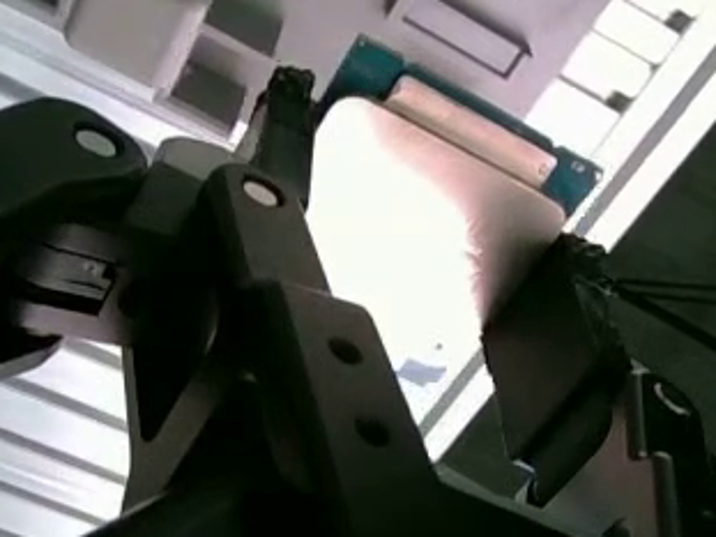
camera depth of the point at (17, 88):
39.1 centimeters
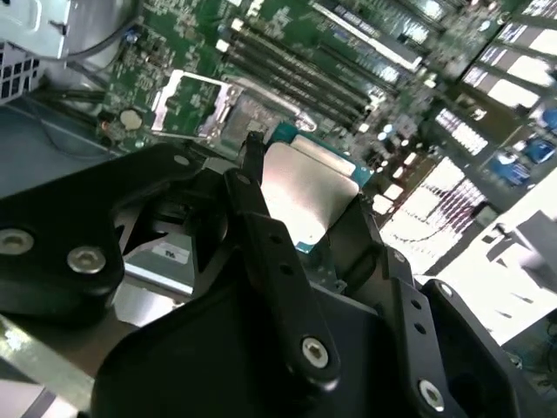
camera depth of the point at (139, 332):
6.1 centimeters
